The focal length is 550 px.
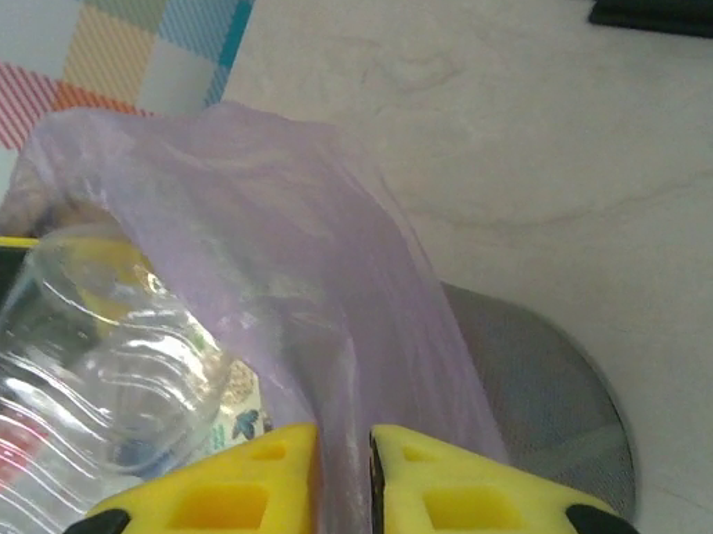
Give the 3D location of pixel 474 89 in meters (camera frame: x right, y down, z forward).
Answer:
(0.090, -0.137, 0.417)

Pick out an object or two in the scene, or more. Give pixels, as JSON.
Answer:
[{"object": "lavender bag", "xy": [314, 259]}]

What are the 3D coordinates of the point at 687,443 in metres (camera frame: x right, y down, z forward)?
(0.180, 0.096, 0.304)

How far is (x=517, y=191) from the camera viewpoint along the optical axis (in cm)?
38.5

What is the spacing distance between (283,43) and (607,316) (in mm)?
433

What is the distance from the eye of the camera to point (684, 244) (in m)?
0.314

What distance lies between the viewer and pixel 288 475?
0.072 metres

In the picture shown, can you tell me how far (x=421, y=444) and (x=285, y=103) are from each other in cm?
52.9

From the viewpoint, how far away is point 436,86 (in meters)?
0.440

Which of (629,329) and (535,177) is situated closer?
(629,329)

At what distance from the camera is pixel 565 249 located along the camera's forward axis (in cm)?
35.9

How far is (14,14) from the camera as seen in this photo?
1.709 ft

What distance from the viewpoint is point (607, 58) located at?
0.353m

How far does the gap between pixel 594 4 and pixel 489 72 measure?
0.268 feet

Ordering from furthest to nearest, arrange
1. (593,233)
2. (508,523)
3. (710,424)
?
1. (593,233)
2. (710,424)
3. (508,523)

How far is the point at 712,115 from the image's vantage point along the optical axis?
1.021 feet

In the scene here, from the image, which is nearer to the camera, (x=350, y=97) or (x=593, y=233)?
(x=593, y=233)

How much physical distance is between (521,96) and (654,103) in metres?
0.088
